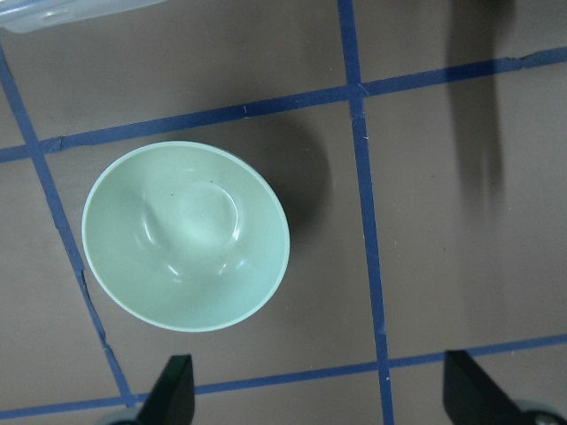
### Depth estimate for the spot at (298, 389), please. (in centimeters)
37.9 centimeters

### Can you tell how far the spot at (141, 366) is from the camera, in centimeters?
37.1 centimeters

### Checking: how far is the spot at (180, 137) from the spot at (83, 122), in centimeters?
6.9 centimeters

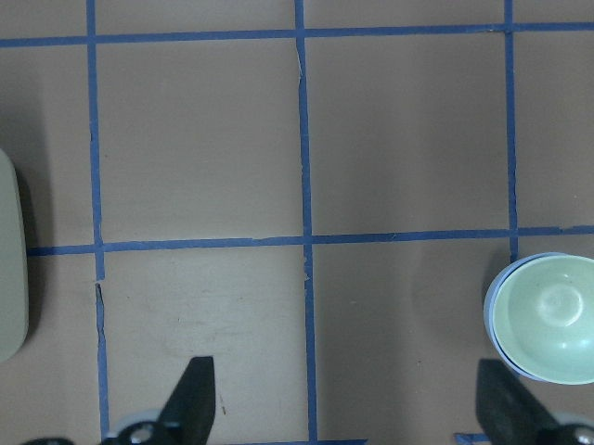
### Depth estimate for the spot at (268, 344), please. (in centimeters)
50.4 centimeters

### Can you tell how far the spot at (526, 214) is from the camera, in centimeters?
50.6 centimeters

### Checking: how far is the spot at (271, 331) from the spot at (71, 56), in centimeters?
39.8 centimeters

